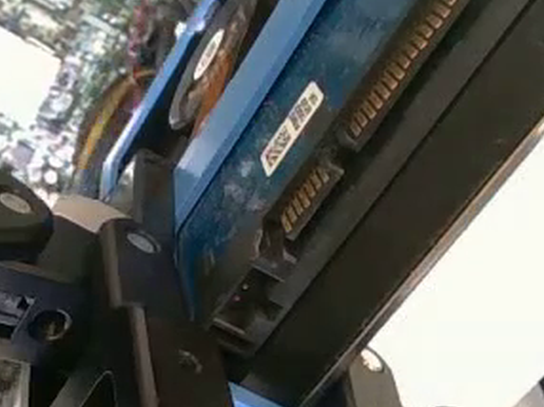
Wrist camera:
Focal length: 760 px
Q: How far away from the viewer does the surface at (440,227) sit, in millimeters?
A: around 108 mm
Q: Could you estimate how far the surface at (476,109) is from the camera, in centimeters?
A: around 10.3 cm
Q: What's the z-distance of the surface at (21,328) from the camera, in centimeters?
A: around 10.4 cm
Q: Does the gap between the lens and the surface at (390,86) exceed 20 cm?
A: no
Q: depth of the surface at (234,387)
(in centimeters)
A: around 11.7 cm
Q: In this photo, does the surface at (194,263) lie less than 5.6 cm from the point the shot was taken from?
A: no
